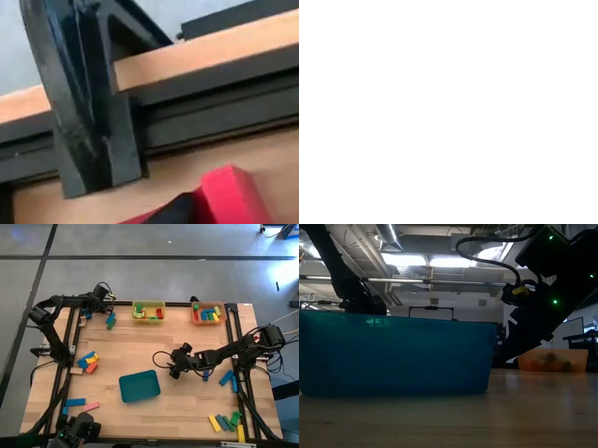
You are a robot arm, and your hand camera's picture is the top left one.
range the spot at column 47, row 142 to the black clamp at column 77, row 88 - 2.9 cm.
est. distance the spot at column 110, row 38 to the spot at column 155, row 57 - 1.6 cm.
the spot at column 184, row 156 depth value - 12.2 cm.
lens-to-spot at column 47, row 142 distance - 12.4 cm.
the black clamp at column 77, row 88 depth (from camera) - 10.3 cm.
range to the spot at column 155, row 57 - 12.9 cm.
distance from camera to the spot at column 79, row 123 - 10.3 cm.
